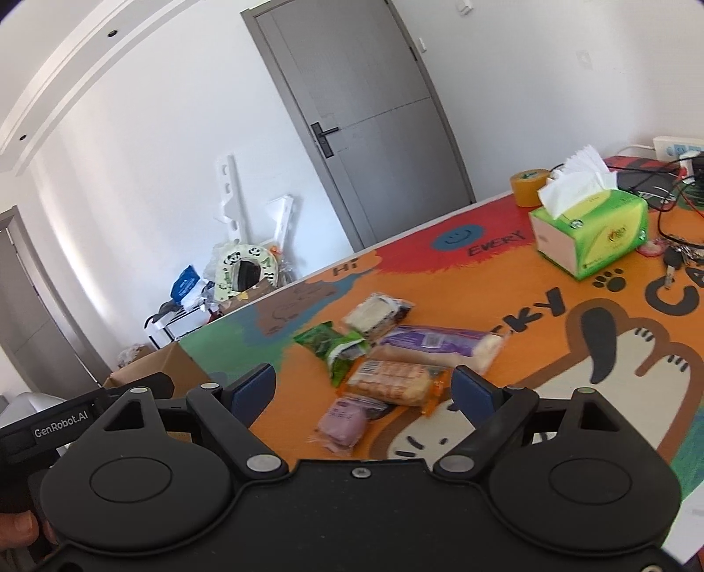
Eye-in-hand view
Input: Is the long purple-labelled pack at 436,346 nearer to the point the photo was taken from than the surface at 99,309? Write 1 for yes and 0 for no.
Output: 1
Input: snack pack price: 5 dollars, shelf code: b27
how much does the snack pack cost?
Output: 5 dollars
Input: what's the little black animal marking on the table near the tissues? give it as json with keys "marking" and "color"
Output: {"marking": "paw print", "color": "black"}
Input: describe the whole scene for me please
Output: a black gripper reaches toward a bright cartoon-print table with a handful of packaged items in the middle. there's a tissue box, a roll of tape and some cables toward the right, and a cluttered pile of stuff past the far left edge. the room has white walls and grey doors.
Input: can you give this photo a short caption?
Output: packaged snacks on a colorful cartoon table
